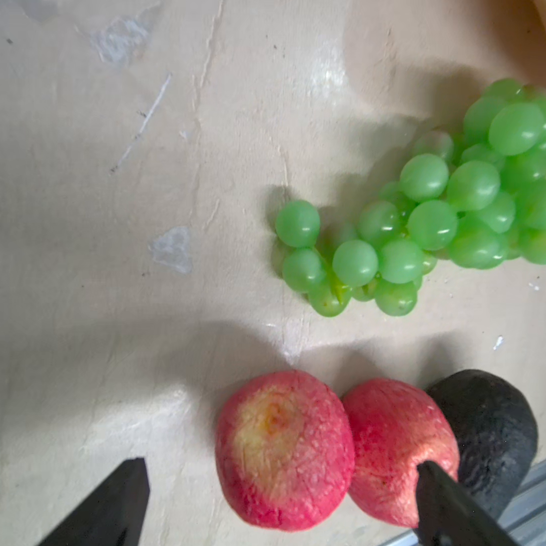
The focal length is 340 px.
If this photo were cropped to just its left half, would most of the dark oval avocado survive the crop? No.
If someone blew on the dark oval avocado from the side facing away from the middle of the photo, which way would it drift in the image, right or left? Left.
